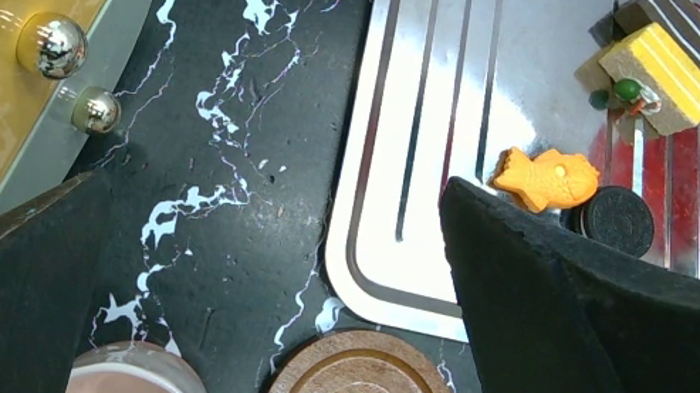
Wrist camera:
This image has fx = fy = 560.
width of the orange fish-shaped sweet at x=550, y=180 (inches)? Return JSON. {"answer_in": 1.4}
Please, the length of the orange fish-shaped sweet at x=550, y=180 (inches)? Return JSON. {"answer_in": 2.4}
